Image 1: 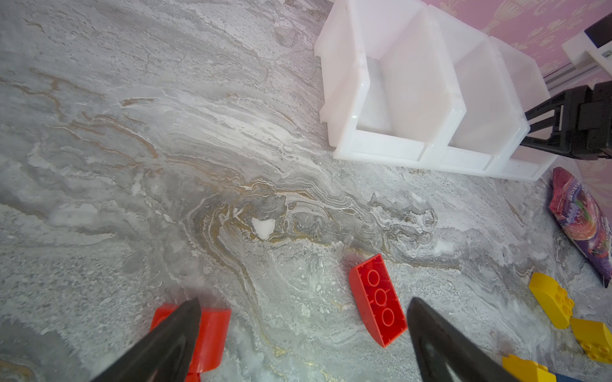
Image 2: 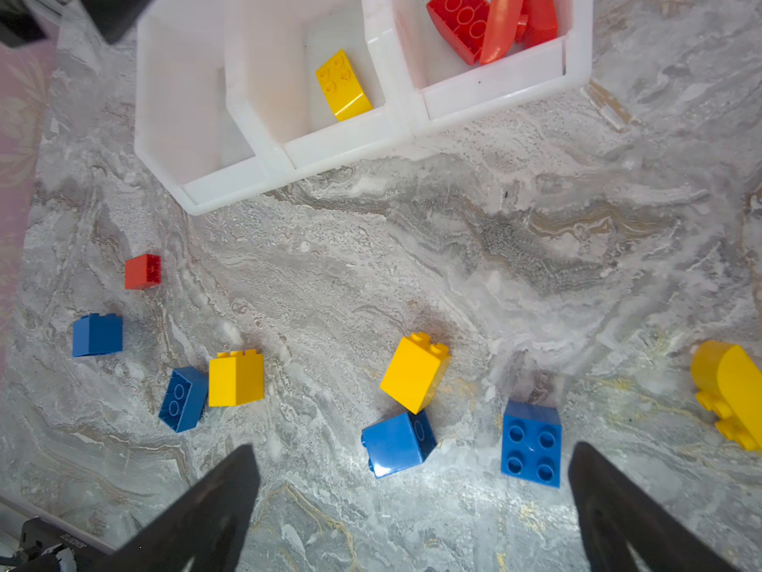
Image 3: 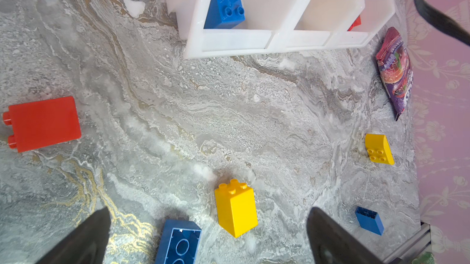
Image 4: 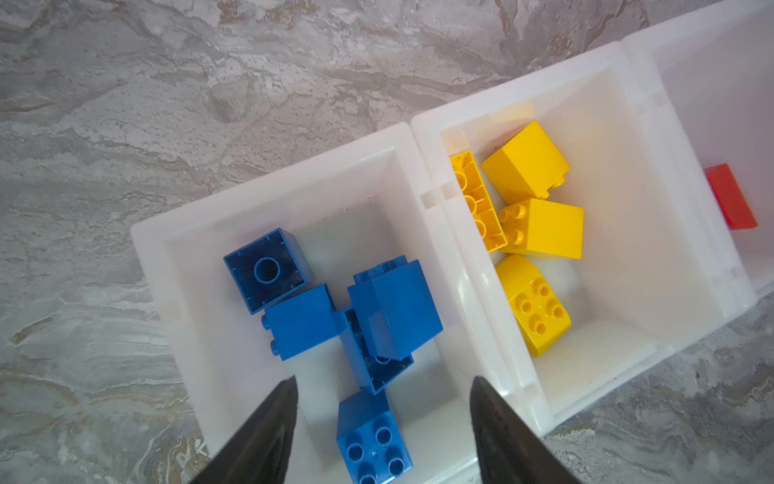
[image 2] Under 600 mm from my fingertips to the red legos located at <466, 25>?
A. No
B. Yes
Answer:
B
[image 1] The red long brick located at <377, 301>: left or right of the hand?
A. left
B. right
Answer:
B
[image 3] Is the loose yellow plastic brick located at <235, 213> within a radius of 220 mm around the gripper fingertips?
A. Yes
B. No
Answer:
A
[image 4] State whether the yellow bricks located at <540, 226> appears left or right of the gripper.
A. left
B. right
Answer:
B
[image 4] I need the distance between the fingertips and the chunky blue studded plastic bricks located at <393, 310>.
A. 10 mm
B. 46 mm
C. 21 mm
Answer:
B
